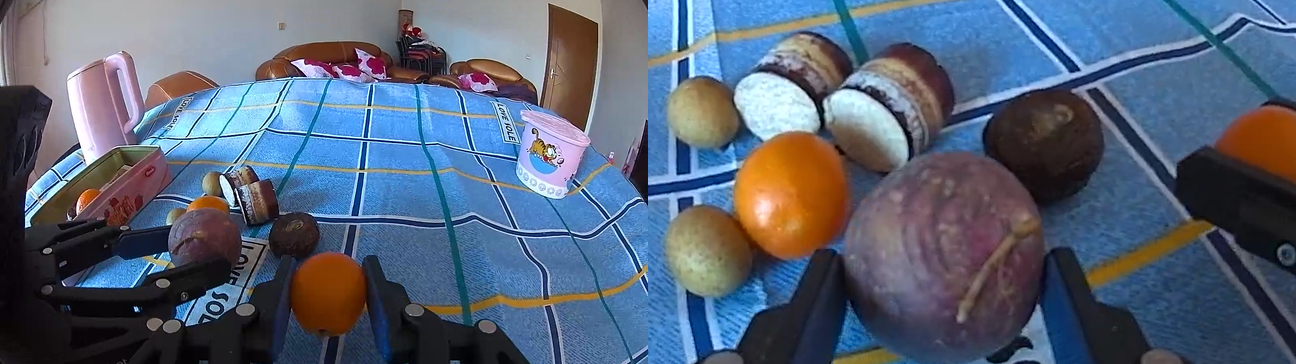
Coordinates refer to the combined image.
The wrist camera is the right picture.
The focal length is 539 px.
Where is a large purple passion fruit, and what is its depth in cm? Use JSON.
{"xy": [944, 257], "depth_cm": 10.0}
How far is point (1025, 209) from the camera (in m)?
0.109
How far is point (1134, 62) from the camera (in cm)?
21.9
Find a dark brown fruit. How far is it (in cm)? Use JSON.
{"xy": [1045, 145], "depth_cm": 16.1}
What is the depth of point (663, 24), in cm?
23.9
